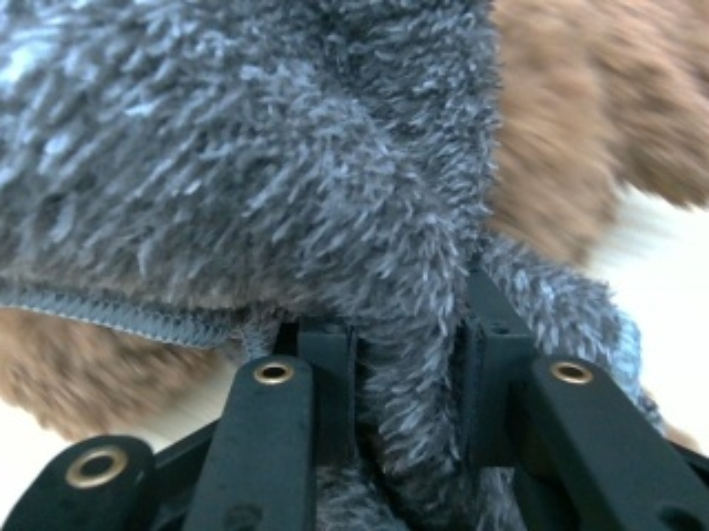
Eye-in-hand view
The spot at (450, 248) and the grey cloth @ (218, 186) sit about 3.7cm from each other.
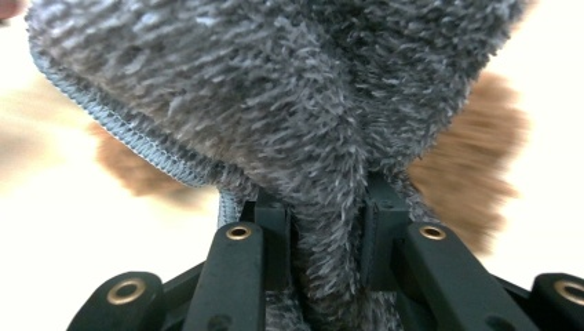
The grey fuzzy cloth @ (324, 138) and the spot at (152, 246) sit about 15.3cm from each other.
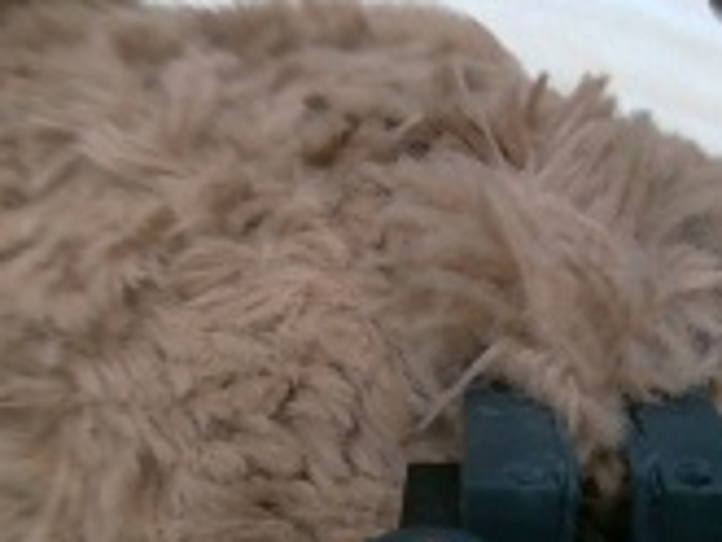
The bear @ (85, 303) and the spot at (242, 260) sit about 2.0cm from each other.
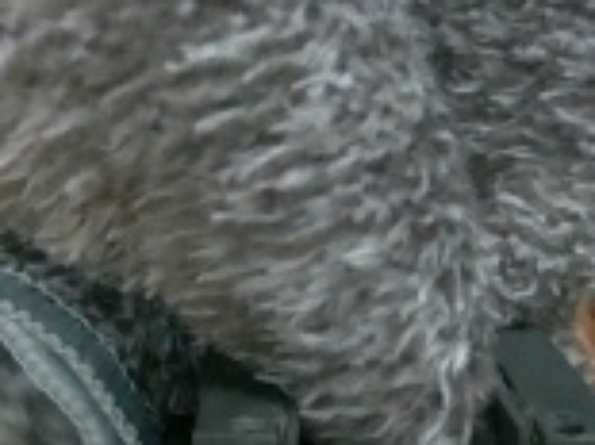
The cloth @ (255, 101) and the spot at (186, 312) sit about 2.1cm from each other.
